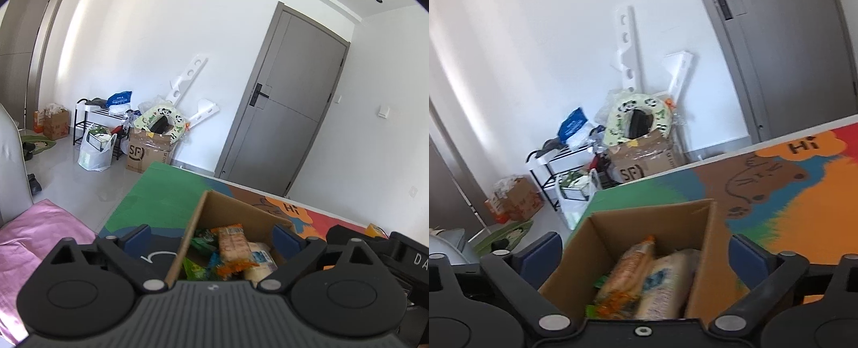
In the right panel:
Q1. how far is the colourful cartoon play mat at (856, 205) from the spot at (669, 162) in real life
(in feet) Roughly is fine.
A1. 5

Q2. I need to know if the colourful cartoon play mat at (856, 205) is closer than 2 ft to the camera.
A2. Yes.

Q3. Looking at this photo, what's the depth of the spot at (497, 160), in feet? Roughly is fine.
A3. 8

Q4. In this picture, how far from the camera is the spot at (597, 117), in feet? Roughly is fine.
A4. 6

